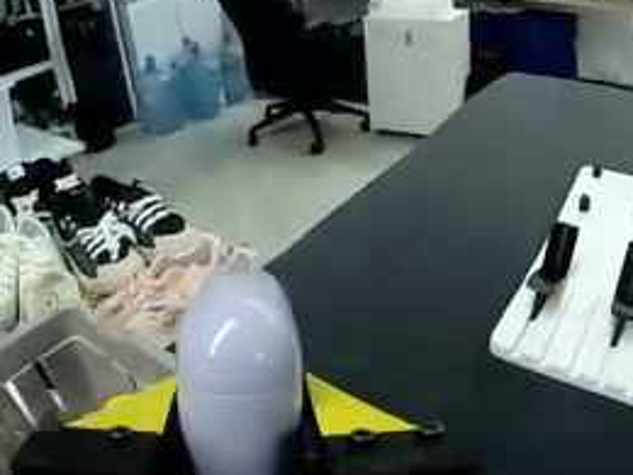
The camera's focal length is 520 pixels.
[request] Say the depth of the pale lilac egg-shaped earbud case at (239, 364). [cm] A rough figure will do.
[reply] 9
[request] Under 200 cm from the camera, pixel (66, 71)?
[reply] No.
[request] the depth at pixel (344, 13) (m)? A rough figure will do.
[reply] 3.57
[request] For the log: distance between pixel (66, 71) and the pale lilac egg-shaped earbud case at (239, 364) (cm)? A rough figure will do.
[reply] 319
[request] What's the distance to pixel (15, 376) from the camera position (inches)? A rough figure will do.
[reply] 9
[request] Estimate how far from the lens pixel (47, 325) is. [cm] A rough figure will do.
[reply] 25
